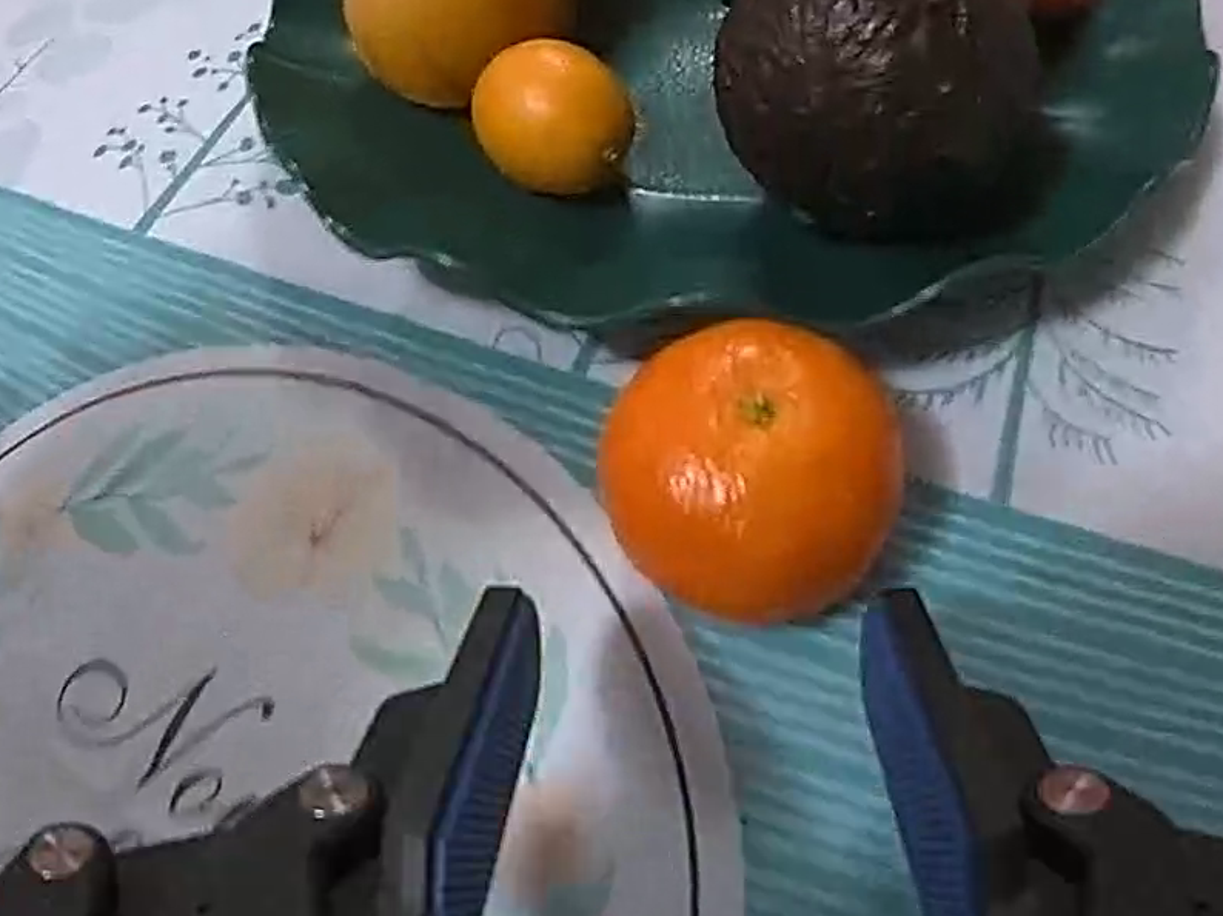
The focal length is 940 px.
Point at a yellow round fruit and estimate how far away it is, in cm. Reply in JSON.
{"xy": [456, 10], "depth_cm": 18.7}
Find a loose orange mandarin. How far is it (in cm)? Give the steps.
Pixel: (749, 464)
Edges: (615, 401), (889, 538)
Apparent size = sqrt((889 - 615)^2 + (538 - 401)^2) = 306 px
Actual size: about 4.4 cm
Distance = focal length * actual size / apparent size = 940 * 4.4 / 306 = 13.5 cm
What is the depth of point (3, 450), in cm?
17.0
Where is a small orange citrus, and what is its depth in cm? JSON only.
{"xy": [552, 117], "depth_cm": 17.8}
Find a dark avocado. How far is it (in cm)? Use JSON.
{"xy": [874, 76], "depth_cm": 14.8}
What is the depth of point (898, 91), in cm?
14.8
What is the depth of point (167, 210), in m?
0.210
